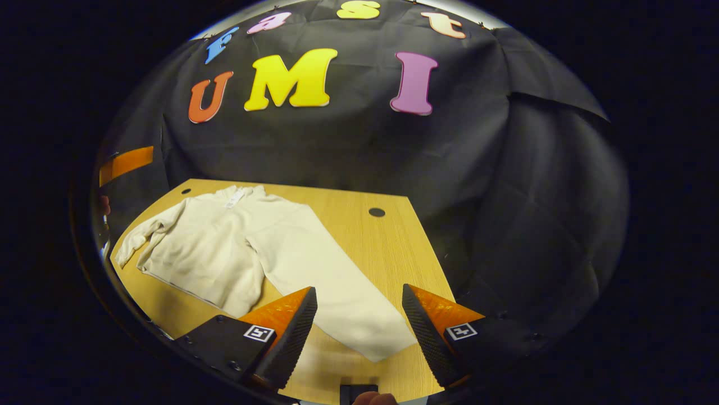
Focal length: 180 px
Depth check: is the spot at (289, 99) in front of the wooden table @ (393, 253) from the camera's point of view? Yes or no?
no
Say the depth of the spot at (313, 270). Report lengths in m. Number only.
0.344
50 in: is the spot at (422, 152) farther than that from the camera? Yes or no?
no
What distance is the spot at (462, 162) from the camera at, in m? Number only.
0.664
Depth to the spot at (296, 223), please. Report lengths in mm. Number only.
476
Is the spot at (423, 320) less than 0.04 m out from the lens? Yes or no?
no
